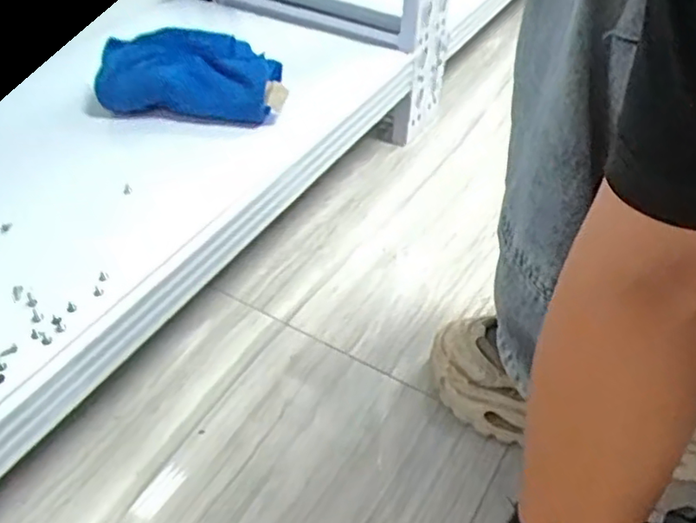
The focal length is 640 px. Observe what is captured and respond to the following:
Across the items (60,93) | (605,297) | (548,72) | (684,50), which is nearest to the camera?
(684,50)

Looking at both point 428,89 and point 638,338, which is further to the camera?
point 428,89

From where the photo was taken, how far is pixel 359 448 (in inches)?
22.58

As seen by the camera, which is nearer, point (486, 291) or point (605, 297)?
point (605, 297)

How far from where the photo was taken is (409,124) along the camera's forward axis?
0.897 metres

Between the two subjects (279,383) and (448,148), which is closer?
(279,383)

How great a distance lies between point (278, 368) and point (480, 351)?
20.4 centimetres

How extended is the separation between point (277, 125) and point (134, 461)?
376mm

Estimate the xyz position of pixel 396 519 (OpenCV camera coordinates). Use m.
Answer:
(0.041, 0.214, 0.531)

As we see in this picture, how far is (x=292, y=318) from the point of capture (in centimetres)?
68.8

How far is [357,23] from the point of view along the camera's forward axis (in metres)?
0.955

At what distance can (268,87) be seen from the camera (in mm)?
674

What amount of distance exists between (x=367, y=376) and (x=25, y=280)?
52.4 cm

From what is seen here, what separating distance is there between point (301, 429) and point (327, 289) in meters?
0.179

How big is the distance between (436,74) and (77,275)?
0.570m

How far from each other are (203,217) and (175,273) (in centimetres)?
29.2

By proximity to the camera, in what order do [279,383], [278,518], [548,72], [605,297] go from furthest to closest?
[279,383], [278,518], [548,72], [605,297]

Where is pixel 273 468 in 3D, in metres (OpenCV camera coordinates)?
(-0.066, 0.182, 0.562)

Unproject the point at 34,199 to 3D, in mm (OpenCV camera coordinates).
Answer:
(-383, -75, 780)

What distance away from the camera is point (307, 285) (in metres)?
0.723

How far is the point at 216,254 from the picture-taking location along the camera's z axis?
595mm

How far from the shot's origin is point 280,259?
2.441 ft

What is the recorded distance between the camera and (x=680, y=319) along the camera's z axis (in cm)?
29.7
